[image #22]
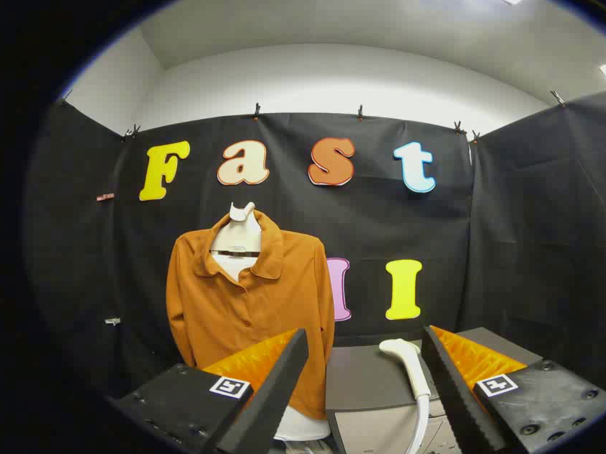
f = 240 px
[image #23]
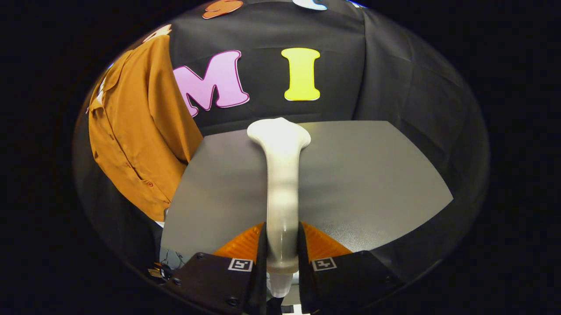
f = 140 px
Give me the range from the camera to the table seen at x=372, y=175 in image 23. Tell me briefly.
Roughly 21.6 cm from the viewpoint.
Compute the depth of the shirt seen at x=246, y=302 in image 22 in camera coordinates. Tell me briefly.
52.4 cm, roughly.
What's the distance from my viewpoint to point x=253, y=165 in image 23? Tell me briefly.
I'd estimate 25.4 cm.
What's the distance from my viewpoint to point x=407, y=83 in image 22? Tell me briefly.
The camera is 112.0 cm from point x=407, y=83 in image 22.
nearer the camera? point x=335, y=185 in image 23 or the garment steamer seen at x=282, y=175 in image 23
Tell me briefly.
The garment steamer seen at x=282, y=175 in image 23 is nearer the lens.
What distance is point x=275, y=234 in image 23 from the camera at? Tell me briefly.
It's roughly 12.5 cm from the lens.
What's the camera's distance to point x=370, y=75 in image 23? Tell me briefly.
48.7 cm, roughly.
